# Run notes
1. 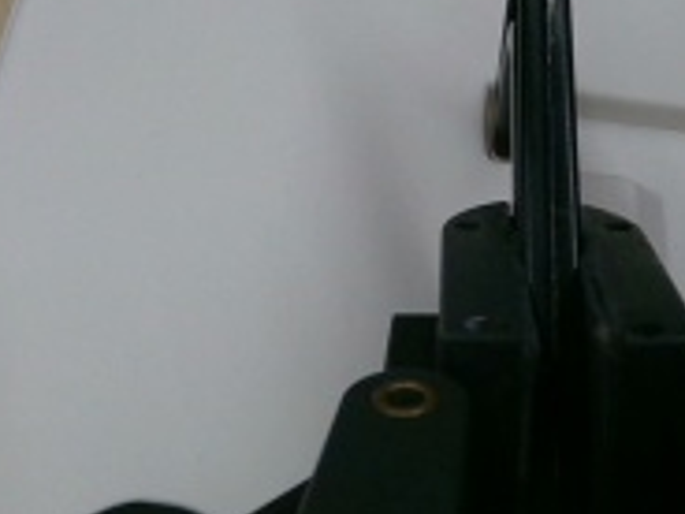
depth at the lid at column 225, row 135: 13.6 centimeters
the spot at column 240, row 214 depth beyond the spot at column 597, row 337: 5.3 centimeters
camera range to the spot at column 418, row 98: 14.2 centimeters
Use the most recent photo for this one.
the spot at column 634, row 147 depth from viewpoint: 14.5 centimeters
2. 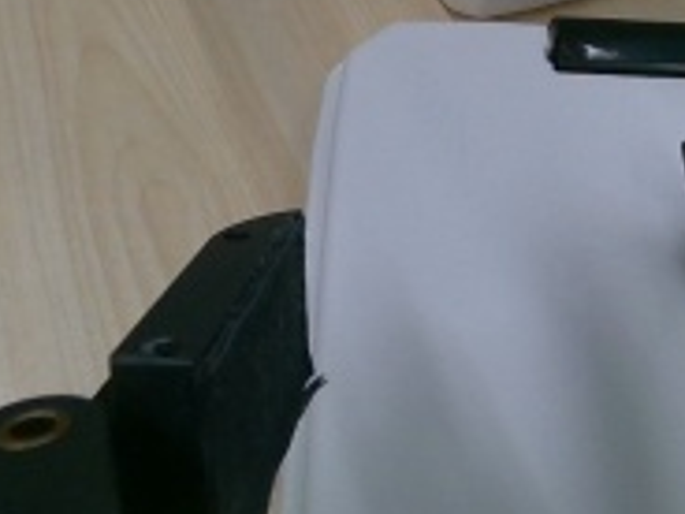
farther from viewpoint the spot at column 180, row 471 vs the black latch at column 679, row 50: the black latch at column 679, row 50
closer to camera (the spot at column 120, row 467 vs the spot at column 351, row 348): the spot at column 120, row 467
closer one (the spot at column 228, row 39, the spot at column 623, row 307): the spot at column 623, row 307
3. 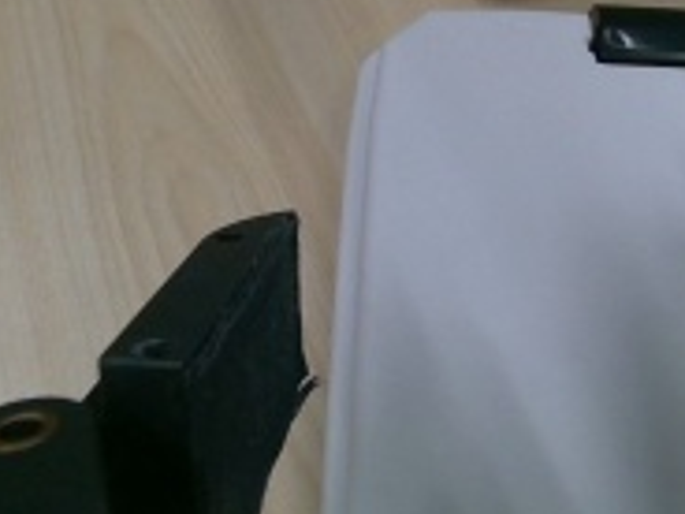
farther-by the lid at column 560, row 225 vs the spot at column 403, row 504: 2.2 centimeters
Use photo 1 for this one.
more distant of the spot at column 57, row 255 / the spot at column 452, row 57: the spot at column 452, row 57
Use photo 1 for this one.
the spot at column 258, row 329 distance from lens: 11.8 centimeters
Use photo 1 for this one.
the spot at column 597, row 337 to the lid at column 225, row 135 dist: 8.0 centimeters
